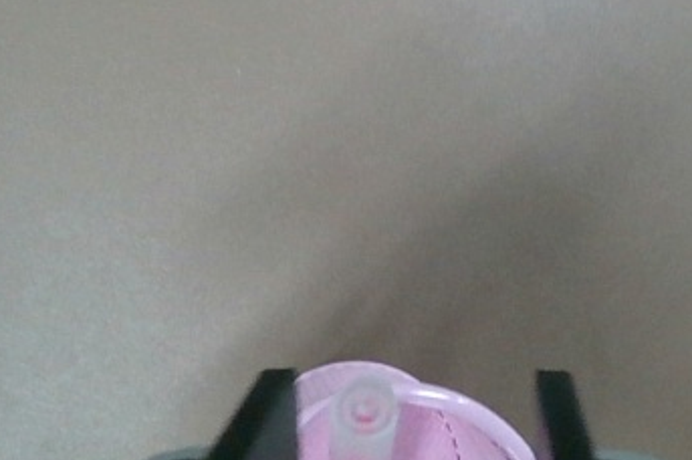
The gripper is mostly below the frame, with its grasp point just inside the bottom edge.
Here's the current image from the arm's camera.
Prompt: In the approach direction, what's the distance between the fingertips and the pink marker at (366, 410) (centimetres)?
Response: 1.7 centimetres

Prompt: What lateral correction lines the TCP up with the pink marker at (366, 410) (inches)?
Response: 0.5 inches left

